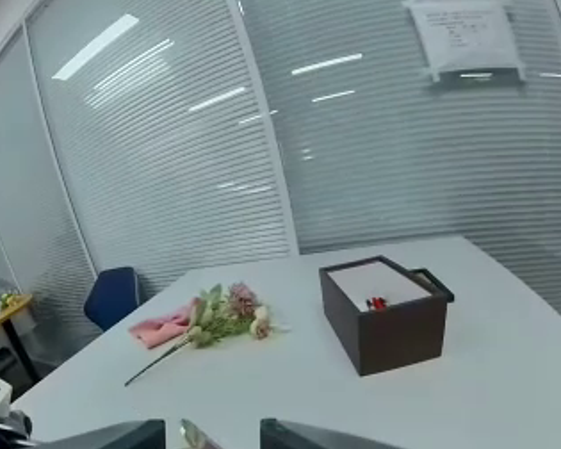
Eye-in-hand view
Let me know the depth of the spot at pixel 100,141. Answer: approx. 108.6 cm
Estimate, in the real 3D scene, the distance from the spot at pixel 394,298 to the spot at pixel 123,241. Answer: approx. 118.6 cm
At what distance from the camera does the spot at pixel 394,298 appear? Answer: approx. 47.2 cm
